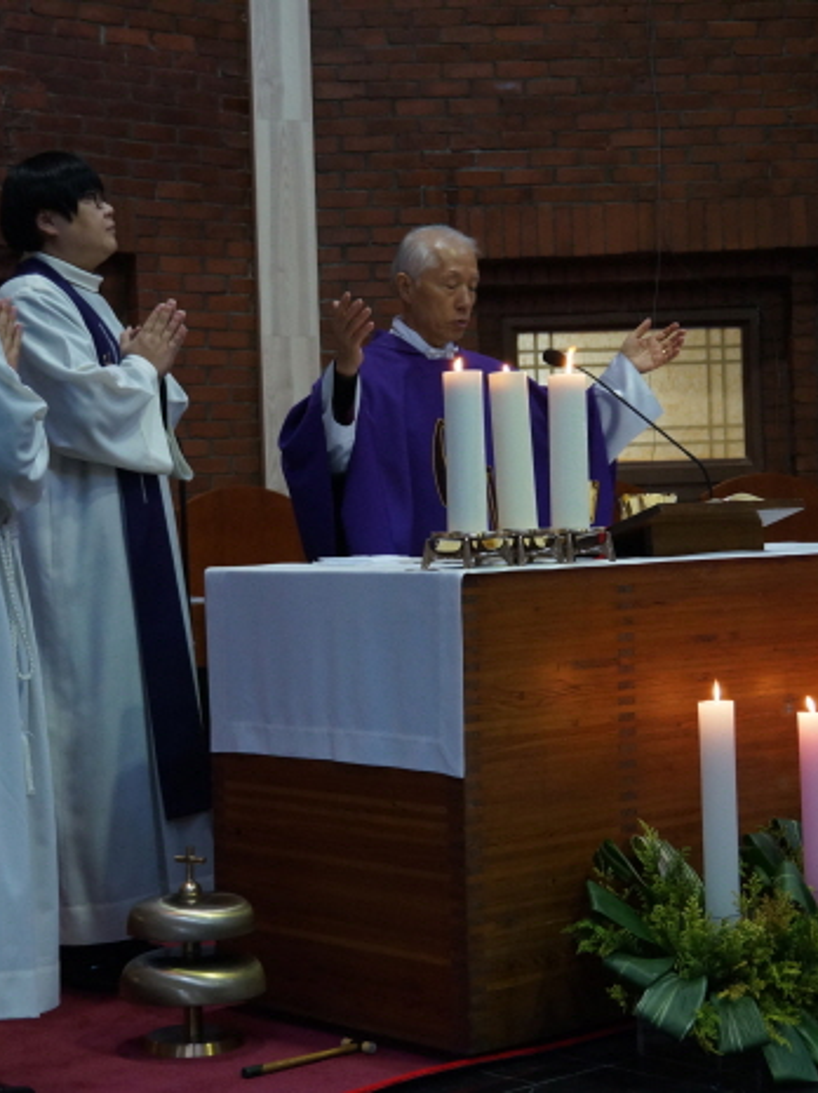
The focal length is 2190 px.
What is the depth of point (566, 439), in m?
4.345
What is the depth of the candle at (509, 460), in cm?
428.1
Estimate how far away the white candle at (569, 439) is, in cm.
438.4
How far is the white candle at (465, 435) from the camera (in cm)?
419.9
